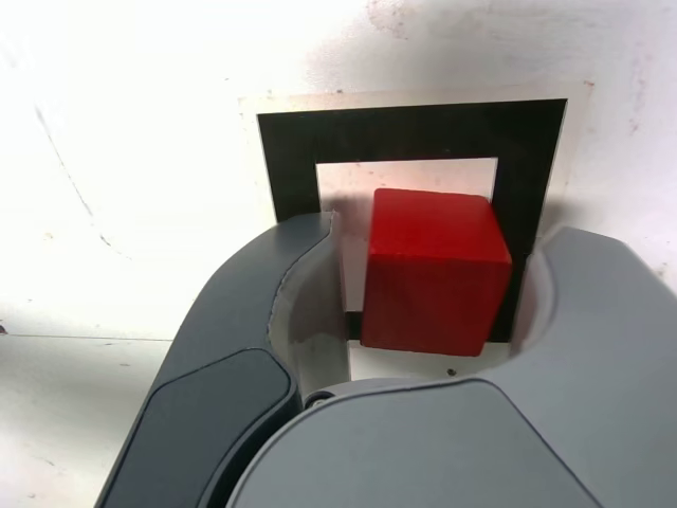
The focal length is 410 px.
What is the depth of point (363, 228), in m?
0.157
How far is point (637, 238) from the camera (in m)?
0.148
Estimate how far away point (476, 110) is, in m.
0.128
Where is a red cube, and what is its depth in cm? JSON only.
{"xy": [438, 265], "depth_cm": 11.8}
